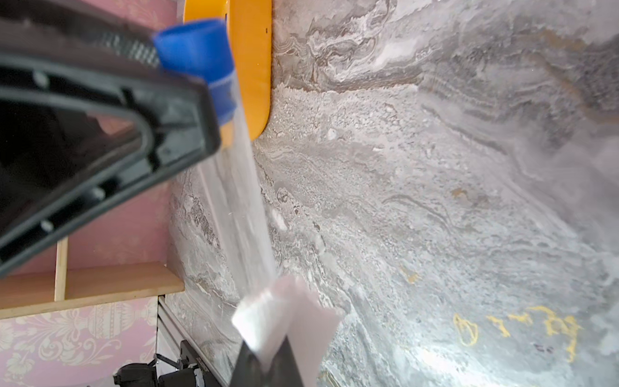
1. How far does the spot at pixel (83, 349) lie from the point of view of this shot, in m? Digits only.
0.652
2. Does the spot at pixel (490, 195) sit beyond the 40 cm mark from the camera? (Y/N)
N
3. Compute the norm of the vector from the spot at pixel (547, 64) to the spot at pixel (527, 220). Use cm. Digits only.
7.5
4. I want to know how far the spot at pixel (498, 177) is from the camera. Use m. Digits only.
0.194
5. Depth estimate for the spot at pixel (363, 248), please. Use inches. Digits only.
10.5
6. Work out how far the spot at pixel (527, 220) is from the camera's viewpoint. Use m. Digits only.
0.185
